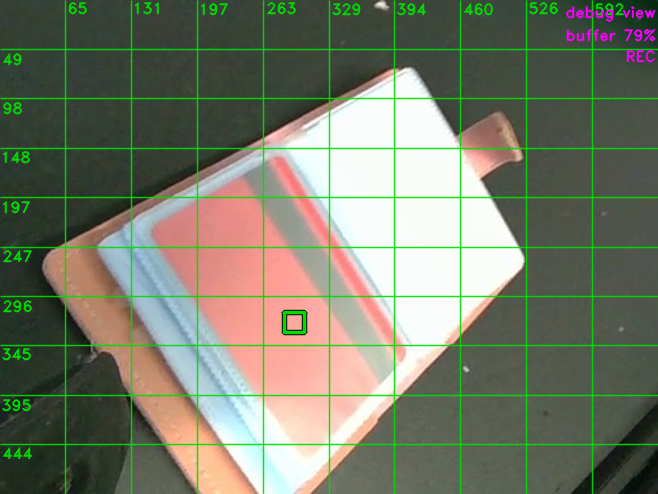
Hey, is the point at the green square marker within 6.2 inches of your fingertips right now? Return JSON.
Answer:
{"result": true}
